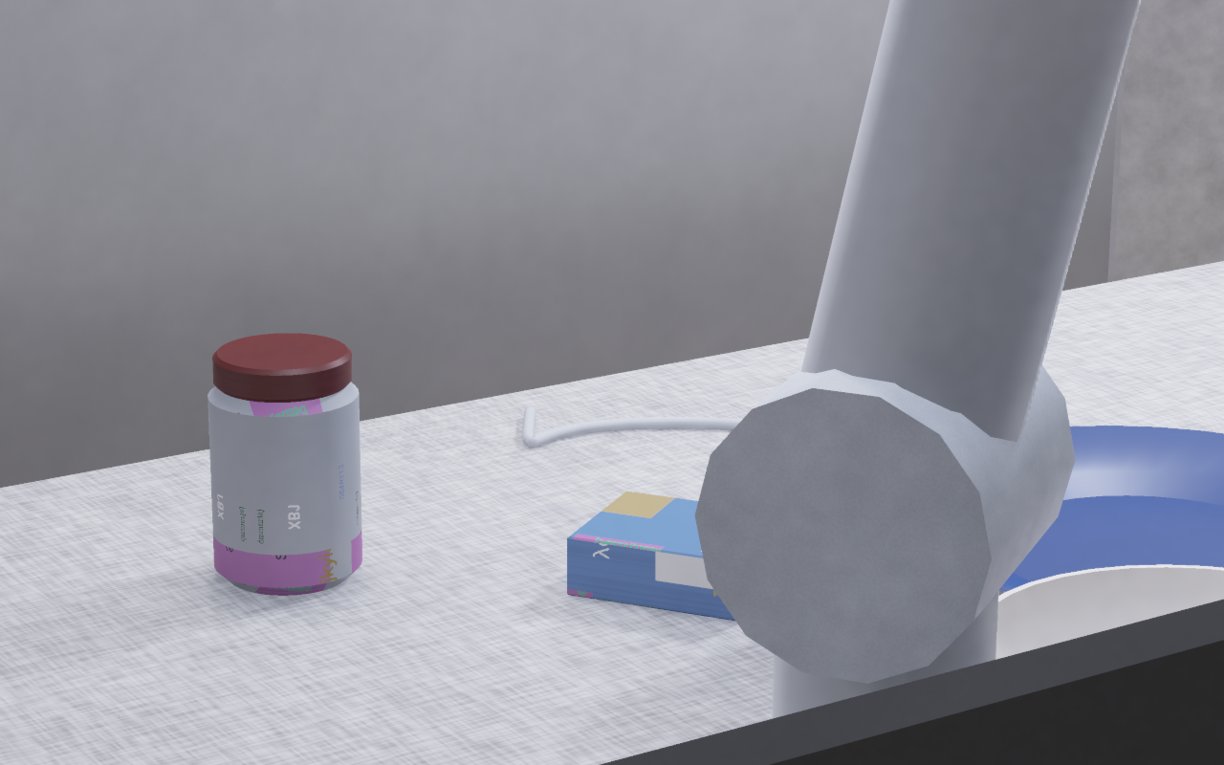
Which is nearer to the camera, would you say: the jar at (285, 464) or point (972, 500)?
point (972, 500)
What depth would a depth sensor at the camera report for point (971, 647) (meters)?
1.00
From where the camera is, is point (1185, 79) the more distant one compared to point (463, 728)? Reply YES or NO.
YES
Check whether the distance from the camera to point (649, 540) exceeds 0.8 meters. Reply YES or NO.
YES
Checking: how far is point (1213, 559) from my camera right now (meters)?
1.38
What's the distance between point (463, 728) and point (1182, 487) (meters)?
0.44
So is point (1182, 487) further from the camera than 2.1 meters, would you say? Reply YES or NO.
NO
